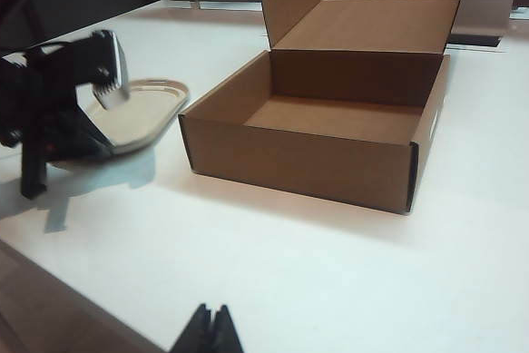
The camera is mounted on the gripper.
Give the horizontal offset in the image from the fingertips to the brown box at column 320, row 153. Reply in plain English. 0.057 m right or so.
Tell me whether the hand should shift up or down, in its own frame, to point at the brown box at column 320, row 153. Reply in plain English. Shift down.
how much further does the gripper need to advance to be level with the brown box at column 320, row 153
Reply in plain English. Still 0.213 m.
